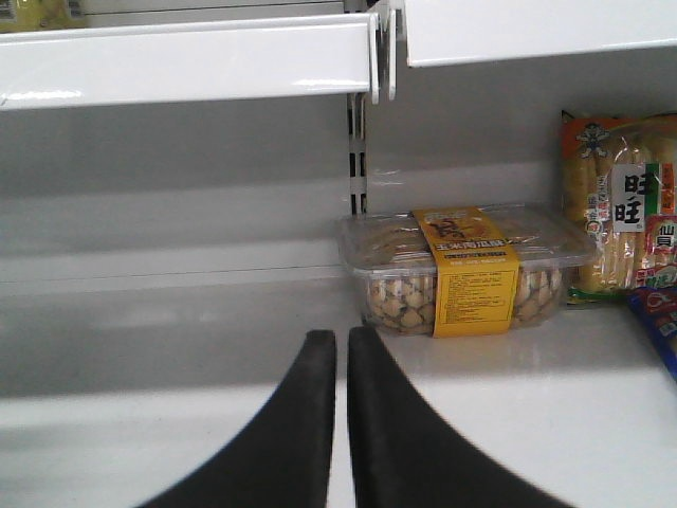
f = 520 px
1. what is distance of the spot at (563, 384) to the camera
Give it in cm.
I'd estimate 44.1 centimetres.
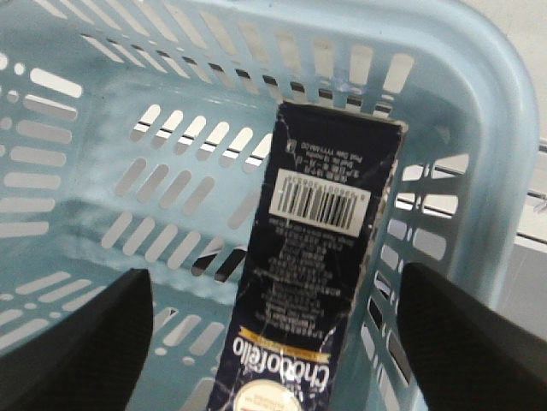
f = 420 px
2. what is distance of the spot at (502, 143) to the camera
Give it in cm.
I'd estimate 13.2 centimetres.
